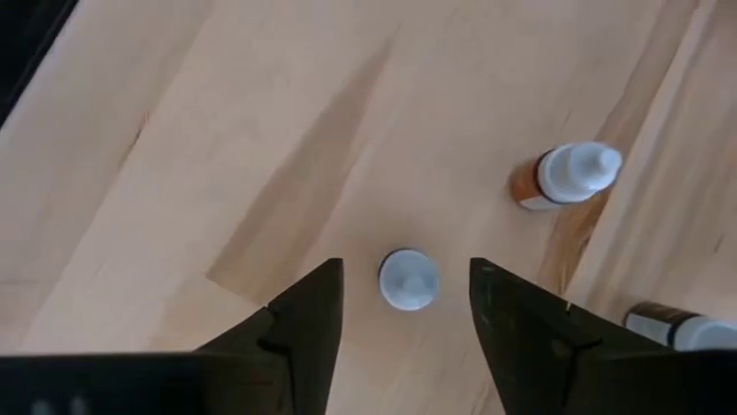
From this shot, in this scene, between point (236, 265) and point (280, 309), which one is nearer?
point (280, 309)

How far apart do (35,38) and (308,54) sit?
0.110 m

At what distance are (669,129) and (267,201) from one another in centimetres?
16.2

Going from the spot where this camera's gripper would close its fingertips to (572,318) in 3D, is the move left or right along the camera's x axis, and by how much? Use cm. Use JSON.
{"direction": "right", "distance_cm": 2.6}

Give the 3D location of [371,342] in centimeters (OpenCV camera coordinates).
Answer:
(-0.1, 5.1, 14.1)

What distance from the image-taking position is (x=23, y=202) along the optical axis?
0.471 feet

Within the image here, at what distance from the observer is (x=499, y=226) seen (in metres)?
0.145

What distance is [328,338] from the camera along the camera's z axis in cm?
8.4

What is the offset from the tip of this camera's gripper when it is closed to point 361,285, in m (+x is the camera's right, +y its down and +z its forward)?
(-0.016, 0.011, 0.033)

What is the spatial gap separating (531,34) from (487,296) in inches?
4.63

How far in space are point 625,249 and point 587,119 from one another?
5.3cm

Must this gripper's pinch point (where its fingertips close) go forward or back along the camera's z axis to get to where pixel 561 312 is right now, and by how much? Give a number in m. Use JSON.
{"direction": "back", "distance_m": 0.039}

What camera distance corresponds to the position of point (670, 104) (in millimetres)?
149

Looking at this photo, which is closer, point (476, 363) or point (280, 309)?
point (280, 309)

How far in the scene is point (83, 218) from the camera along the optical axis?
0.144 meters

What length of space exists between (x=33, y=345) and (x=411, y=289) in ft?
0.476

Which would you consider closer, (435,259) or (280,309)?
(280,309)

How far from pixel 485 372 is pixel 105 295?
147mm

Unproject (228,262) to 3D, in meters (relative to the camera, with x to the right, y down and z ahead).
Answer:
(-0.056, 0.020, 0.143)

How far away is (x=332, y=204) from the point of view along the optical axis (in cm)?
14.5

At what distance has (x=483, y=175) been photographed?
0.480 ft

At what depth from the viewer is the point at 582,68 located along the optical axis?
15.0 centimetres

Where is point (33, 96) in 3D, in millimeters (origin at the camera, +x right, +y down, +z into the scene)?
(-136, -45, 148)

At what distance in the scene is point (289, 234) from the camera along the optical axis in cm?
14.4

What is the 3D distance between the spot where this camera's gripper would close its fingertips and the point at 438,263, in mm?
37
